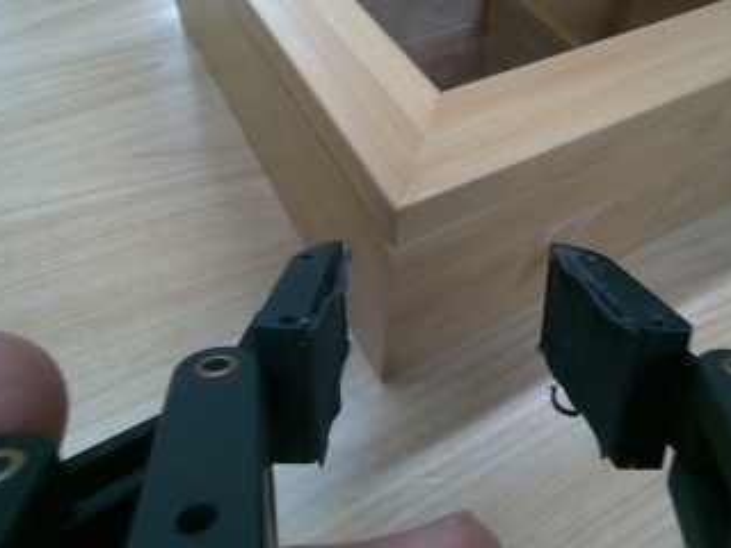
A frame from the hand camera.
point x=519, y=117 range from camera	0.108 metres
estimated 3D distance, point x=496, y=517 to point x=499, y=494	0.006 metres
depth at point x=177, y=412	0.064 metres
